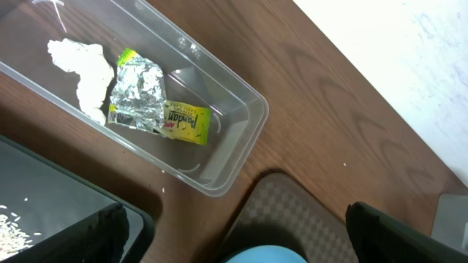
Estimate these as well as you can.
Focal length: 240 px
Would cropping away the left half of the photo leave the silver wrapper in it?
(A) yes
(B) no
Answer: B
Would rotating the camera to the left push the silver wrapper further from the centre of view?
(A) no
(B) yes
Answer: A
